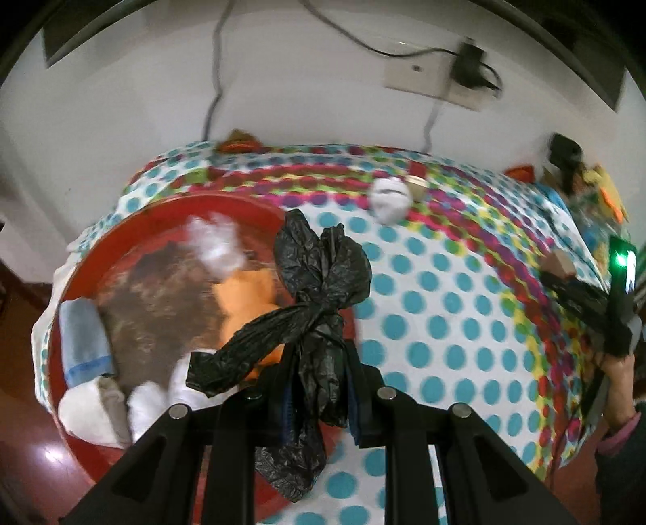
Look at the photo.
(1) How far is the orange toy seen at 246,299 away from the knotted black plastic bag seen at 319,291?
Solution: 0.089 m
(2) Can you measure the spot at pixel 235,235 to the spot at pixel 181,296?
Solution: 0.081 m
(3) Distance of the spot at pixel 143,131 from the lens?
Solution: 0.303 m
